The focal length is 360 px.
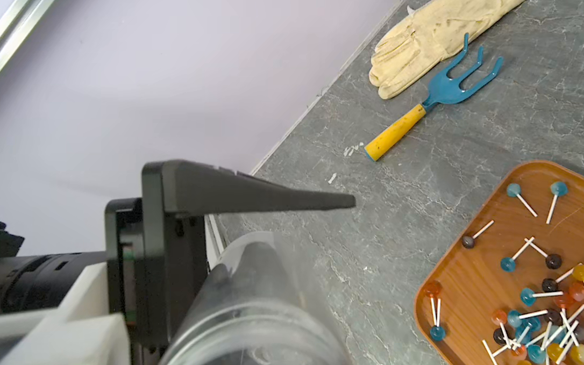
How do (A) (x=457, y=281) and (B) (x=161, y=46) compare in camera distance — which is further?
(B) (x=161, y=46)

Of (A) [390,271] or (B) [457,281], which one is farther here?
(A) [390,271]

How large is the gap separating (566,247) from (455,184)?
0.458ft

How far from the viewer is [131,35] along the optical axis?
0.588m

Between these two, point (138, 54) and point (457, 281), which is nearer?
point (457, 281)

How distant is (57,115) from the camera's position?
0.614m

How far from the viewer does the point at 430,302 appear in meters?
0.386

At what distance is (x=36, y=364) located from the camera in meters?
0.079

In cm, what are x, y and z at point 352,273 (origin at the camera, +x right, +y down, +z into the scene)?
(8.4, 11.4, 47.7)

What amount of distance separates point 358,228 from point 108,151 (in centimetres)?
44.2

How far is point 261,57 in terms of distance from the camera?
0.660 metres

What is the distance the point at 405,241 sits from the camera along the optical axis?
443 millimetres

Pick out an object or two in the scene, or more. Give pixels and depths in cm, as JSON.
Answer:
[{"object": "blue hand rake", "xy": [440, 97], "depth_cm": 48.8}]

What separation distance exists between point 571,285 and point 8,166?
2.529 ft

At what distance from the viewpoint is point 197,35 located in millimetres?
614

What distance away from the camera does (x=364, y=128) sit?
576mm

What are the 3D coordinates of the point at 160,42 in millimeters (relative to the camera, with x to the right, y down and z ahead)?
(-197, -202, 603)

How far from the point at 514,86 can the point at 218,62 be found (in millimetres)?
464
